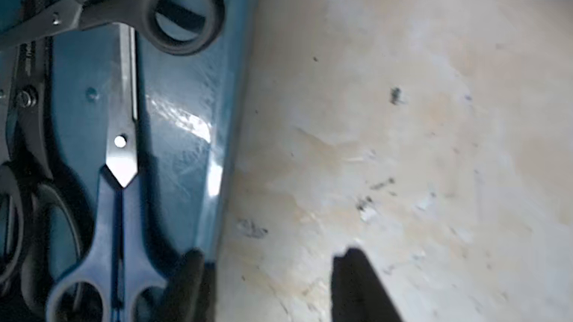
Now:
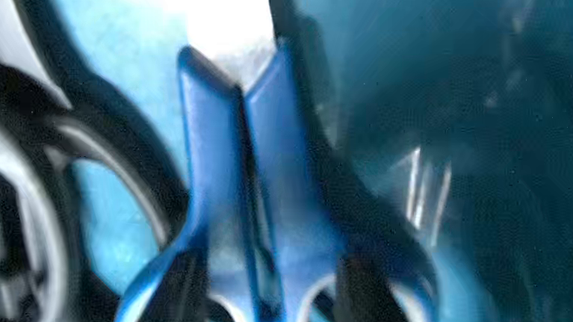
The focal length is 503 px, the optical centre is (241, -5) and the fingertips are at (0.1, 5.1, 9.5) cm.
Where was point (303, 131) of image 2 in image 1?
[143, 212]
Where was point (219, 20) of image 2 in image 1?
[116, 156]
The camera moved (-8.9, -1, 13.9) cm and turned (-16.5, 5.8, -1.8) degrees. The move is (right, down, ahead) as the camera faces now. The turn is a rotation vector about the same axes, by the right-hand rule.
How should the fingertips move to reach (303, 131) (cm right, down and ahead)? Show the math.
Match in image 1: (143, 212)
Lens distortion: small
With the camera's turn undone = (143, 212) rotated by (16.5, -5.8, 1.8) degrees = (94, 55)
Disparity in x = 94 - 303 = -209 px
Pixels from centre = 94 - 241 = -147 px
Depth = (focal length * move right - pixels from centre * move ahead) / disparity = (503 * (-8.9) - (-147) * 13.9) / (-209) = (-4476.7 - (-2043.3)) / (-209) = -2433.4 / (-209) = 11.6 cm
Right of the camera: about 1.4 cm
Down from the camera: about 2.9 cm
Offset = (right, down, depth) - fingertips = (1.4, 2.9, 11.6) - (0.1, 5.1, 9.5) = (1.3, -2.2, 2.1) cm
Between the fingers? no
